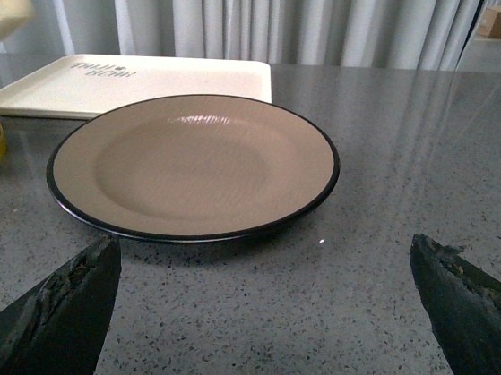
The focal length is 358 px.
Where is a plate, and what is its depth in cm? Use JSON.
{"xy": [194, 165], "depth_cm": 33.1}
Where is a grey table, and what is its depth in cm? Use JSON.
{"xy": [391, 169], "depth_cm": 36.4}
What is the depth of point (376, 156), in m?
0.386
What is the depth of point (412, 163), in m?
0.376
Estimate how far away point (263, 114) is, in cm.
35.9
